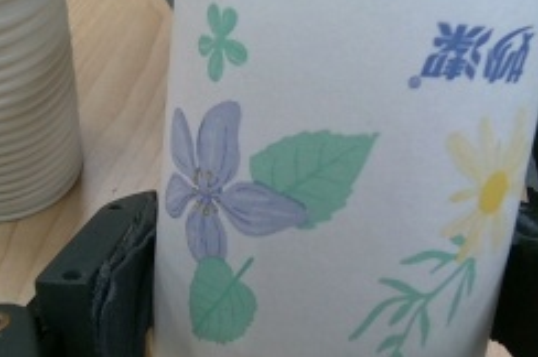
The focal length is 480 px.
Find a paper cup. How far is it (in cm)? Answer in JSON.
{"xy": [358, 62], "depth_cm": 5.8}
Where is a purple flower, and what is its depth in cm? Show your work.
Pixel: (261, 212)
Endpoints: (177, 108), (250, 234)
Size in the image = √((250 - 177)² + (234 - 108)²) = 146 px
Real size ≈ 2.2 cm
Depth = focal length × real size / size in the image = 480 × 2.2 / 146 = 7.2 cm
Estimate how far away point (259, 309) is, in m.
0.071
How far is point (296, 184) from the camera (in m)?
0.064
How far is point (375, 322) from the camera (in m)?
0.069
